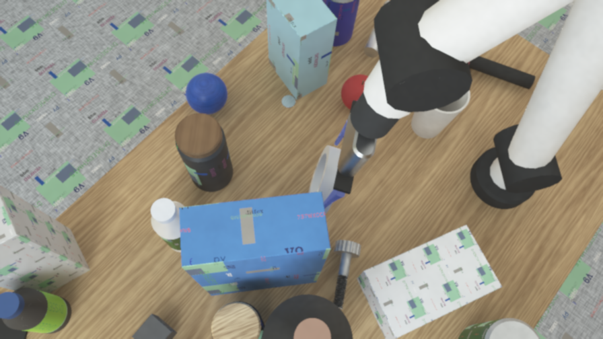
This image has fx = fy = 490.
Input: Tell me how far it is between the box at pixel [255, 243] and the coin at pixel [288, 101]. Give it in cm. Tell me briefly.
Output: 37.4 cm
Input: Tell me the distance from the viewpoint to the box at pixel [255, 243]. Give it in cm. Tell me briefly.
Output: The box at pixel [255, 243] sits about 50.9 cm away.
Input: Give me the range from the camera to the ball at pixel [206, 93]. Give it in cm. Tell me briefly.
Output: It's roughly 76.1 cm from the lens.
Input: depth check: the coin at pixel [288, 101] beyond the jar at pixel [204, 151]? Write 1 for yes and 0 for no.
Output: 1
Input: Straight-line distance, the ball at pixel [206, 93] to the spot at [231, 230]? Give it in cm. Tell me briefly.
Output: About 31.6 cm apart.
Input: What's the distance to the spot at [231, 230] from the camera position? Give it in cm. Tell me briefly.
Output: The camera is 51.3 cm from the spot at [231, 230].
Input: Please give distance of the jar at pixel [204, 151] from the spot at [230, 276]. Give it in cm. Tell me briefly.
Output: Best guess: 16.3 cm.
